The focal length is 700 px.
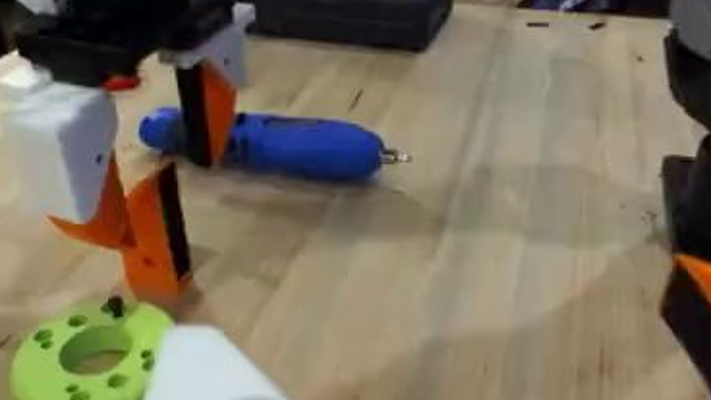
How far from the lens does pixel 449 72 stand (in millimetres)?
755

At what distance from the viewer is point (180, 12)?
34.4cm

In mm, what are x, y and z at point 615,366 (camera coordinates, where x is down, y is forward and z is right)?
(93, 392, 145)

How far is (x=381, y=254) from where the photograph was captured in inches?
18.85

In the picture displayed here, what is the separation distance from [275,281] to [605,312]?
0.207 m

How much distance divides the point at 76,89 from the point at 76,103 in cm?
1.1

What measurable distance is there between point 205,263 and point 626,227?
11.76 inches

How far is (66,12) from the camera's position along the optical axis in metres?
0.332

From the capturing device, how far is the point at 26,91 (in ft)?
1.048

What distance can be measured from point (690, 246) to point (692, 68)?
119 mm

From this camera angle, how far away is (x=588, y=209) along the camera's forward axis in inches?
20.77

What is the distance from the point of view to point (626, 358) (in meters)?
0.396

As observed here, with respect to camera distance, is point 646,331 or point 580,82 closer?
point 646,331

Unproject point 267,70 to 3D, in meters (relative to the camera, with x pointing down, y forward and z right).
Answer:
(-0.138, 0.760, -0.094)

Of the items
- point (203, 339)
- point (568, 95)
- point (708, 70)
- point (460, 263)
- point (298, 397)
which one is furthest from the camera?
point (568, 95)

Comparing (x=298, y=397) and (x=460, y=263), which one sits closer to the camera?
(x=298, y=397)

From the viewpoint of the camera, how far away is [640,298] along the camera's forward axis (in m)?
0.441

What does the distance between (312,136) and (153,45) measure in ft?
0.736

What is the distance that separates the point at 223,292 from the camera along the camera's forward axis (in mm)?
444

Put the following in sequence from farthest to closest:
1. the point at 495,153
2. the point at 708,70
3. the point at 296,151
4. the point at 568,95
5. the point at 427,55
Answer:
1. the point at 427,55
2. the point at 568,95
3. the point at 495,153
4. the point at 296,151
5. the point at 708,70

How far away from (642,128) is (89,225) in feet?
1.599

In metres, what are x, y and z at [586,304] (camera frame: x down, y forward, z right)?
(0.065, 0.435, 0.143)

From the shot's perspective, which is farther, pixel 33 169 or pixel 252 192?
pixel 252 192
